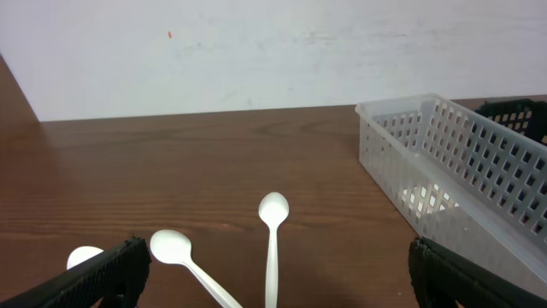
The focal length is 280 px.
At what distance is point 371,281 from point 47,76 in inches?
28.02

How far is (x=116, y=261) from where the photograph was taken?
78 mm

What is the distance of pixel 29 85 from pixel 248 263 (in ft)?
2.10

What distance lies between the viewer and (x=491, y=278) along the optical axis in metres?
0.06

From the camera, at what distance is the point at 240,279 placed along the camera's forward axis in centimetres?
26.8

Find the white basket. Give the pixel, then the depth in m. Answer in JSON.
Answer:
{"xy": [462, 179], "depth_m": 0.349}

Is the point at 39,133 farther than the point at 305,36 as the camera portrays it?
Yes

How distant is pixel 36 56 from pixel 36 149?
193 millimetres

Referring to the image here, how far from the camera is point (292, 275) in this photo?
268 millimetres

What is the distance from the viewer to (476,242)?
208mm

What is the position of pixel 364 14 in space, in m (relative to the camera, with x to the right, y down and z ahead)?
(0.167, -0.262, 0.518)

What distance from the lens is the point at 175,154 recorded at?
0.48 meters

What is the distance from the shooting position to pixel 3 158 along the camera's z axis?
49.9 centimetres

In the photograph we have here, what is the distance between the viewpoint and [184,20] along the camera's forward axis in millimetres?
521

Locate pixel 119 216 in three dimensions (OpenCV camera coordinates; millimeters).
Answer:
(-199, 79, 351)

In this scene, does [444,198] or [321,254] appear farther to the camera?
[321,254]

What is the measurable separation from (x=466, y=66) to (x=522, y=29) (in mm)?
109
